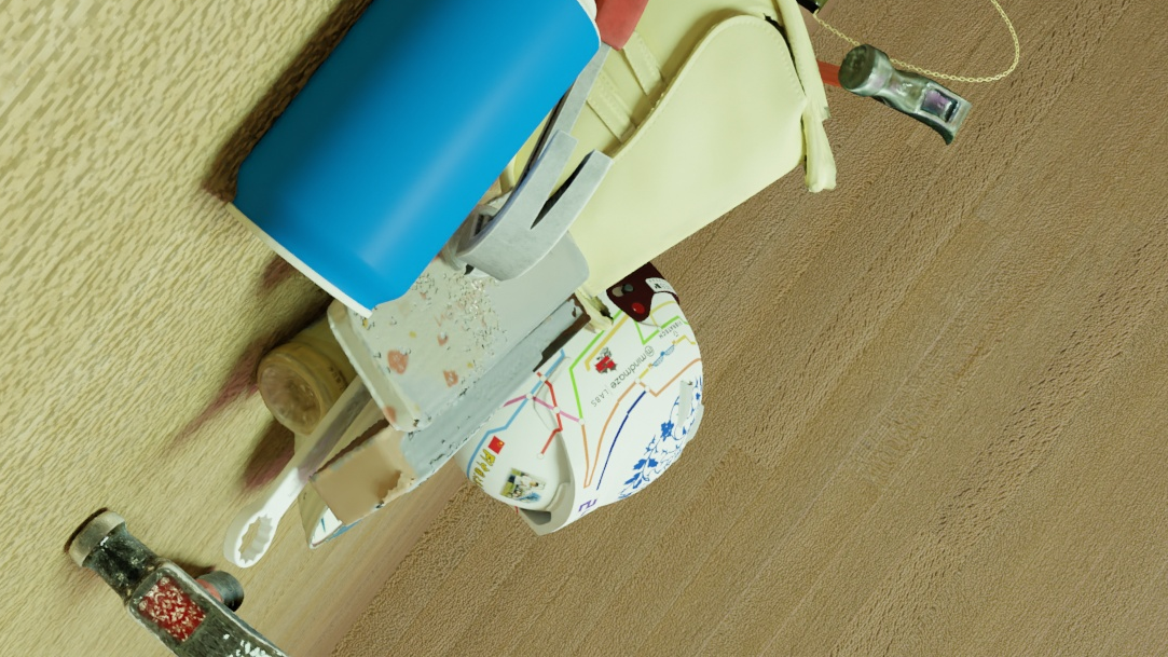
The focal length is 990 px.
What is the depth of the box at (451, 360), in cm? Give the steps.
Opposite edges: (313, 487), (567, 233)
Actual span ≈ 19.9 cm
Apparent span = √((567 - 313)² + (487 - 233)²) = 359 px
Distance = focal length · actual span / apparent span = 990 · 19.9 / 359 = 54.9 cm
